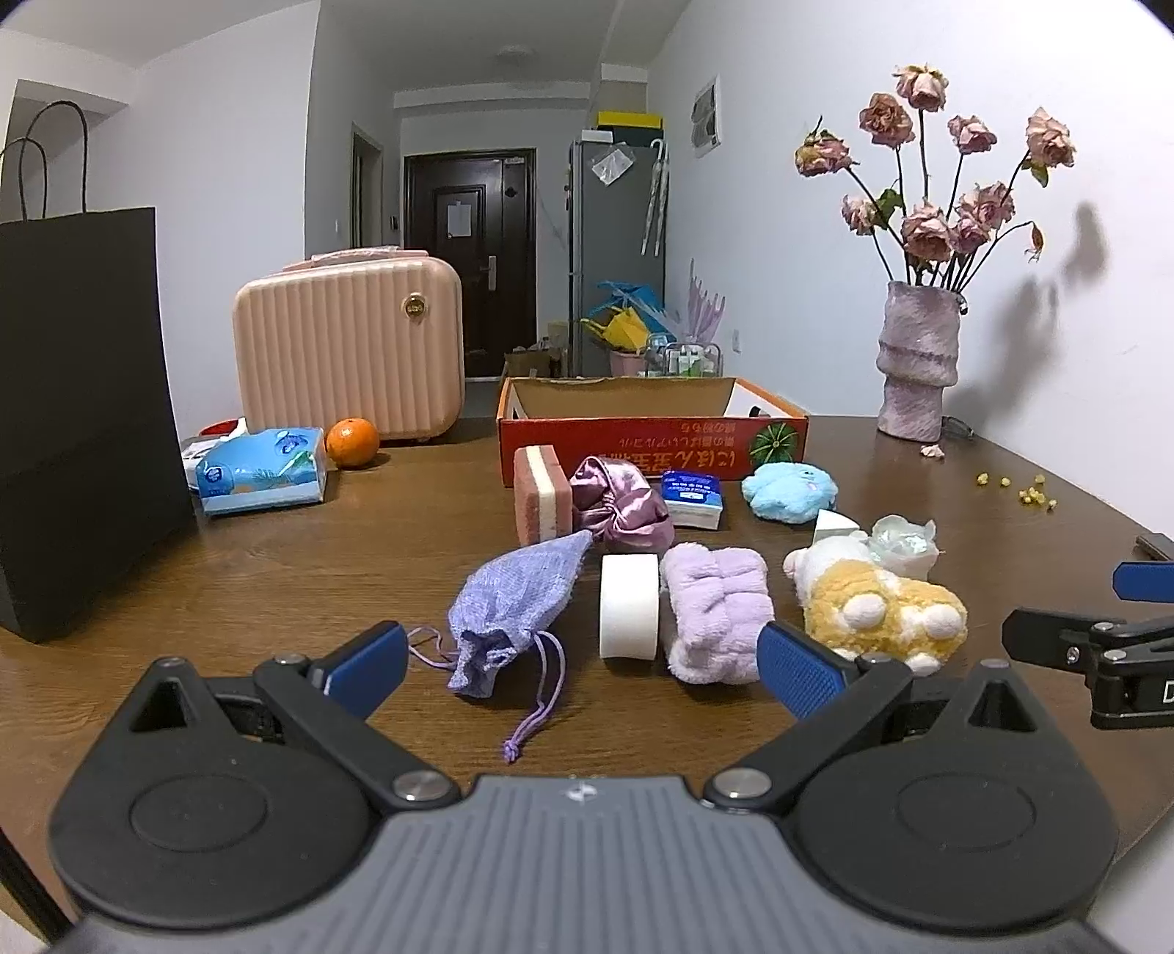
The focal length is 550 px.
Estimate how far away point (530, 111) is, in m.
4.018
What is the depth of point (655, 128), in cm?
280.8
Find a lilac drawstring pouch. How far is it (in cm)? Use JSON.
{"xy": [507, 607], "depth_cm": 28.4}
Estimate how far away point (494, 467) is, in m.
0.610
